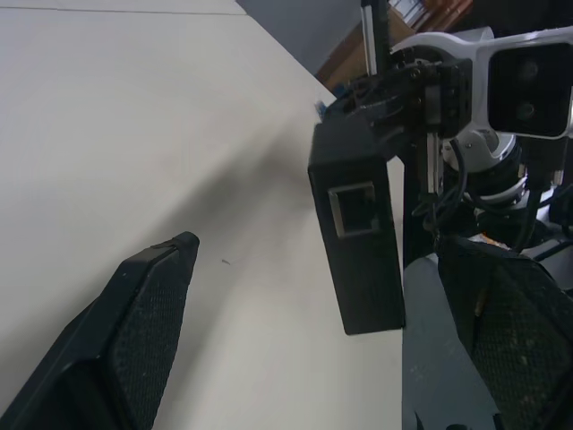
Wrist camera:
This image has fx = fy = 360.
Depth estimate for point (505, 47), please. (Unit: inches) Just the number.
5.9
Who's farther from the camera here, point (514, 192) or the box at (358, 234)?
point (514, 192)
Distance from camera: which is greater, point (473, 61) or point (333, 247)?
point (473, 61)
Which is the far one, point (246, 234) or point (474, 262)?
point (246, 234)
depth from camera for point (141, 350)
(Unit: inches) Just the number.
2.6
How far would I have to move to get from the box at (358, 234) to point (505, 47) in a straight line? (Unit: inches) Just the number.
5.0
